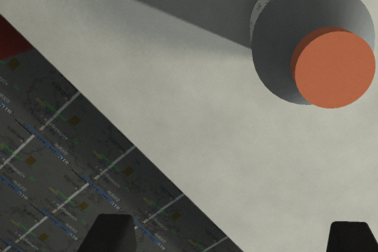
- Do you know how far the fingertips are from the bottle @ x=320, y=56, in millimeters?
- Something like 72 mm.
